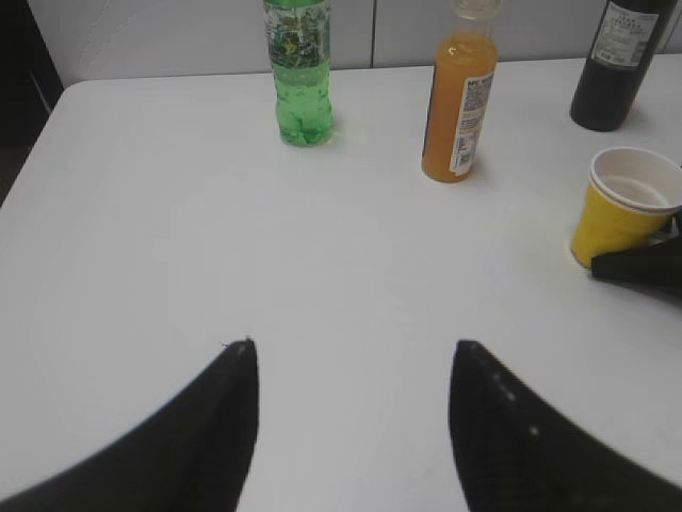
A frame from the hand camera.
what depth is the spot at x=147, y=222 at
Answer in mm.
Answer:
~469 mm
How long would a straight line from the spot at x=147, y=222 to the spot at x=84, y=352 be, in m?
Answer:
~0.133 m
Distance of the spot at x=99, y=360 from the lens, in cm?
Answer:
~37.5 cm
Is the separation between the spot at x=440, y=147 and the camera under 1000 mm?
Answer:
yes
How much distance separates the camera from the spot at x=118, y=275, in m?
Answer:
~0.426 m
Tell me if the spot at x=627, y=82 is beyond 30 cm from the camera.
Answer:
yes
